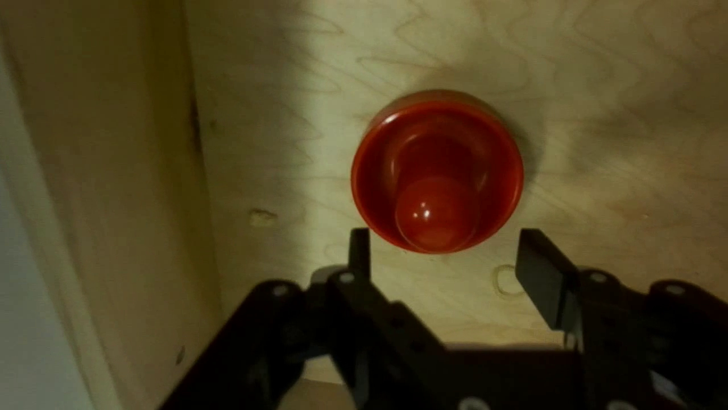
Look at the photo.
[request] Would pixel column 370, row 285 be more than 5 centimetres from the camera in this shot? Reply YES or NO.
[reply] YES.
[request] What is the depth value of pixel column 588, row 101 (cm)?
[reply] 17.6 centimetres.
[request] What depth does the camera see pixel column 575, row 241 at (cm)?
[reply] 21.2 centimetres.
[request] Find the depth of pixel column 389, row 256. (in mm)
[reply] 230 millimetres.
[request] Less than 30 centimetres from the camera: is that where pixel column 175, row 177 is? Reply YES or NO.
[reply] YES.
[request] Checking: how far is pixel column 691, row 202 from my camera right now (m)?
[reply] 0.195 metres.
